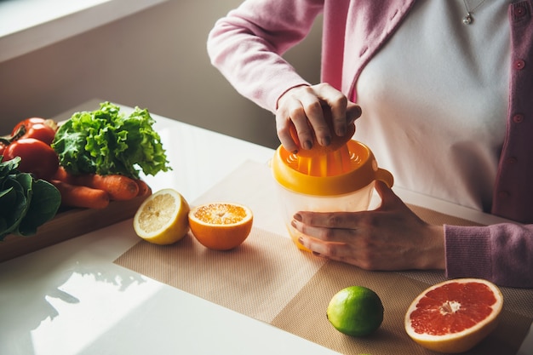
Does the camera see the lemon half located at (x=163, y=217) from a shorter distance than the lime? Reply YES or NO.
NO
Is the spot at (x=258, y=165) or is the plastic juice container the farther one from the camera?
The spot at (x=258, y=165) is further.
Let me know the depth of the halved orange located at (x=454, y=314).
It's roughly 1048 millimetres from the lens.
Estimate the distance between the camera and the spot at (x=287, y=132).
Depth: 1159 millimetres.
